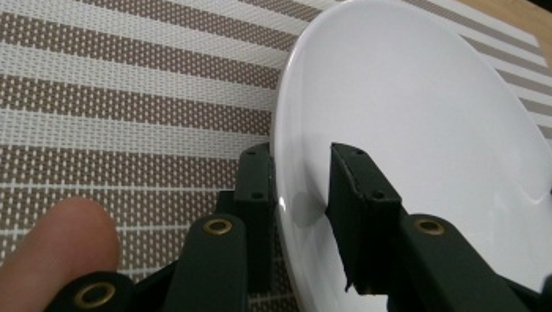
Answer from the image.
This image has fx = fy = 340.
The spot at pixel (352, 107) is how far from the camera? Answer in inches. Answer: ~6 in
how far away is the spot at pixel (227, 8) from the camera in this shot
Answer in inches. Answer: ~6 in
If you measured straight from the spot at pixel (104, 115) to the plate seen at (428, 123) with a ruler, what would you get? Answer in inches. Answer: ~6 in
